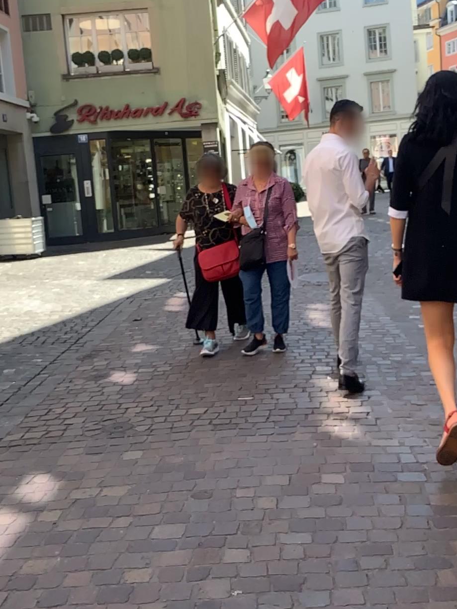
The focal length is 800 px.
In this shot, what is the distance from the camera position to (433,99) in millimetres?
3366

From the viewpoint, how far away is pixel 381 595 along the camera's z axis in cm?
251

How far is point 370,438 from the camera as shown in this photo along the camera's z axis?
3.89 meters

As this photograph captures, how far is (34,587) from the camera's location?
2739mm

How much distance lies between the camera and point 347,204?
480 cm

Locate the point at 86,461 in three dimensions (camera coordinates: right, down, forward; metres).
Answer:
(-0.68, 0.75, 3.90)

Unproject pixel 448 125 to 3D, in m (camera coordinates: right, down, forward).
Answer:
(0.94, -0.77, 3.35)

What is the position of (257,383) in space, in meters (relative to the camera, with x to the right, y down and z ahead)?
(0.19, 0.49, 5.03)

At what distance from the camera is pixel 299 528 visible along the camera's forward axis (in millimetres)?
3002

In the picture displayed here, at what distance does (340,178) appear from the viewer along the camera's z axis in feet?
15.7

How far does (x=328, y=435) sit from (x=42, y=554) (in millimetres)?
1567

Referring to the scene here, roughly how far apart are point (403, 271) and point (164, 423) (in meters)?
1.58

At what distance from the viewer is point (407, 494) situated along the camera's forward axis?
3.24 metres

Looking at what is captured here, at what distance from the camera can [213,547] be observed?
2901 millimetres
